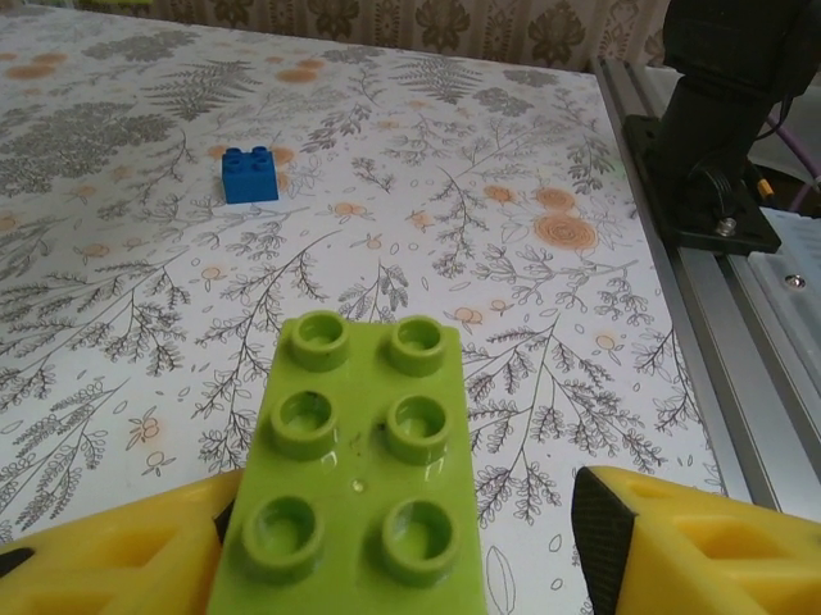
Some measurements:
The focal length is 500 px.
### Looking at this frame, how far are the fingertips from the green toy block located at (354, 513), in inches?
1.3 in

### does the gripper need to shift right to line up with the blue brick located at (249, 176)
no

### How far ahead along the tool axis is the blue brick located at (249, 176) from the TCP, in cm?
23.8 cm

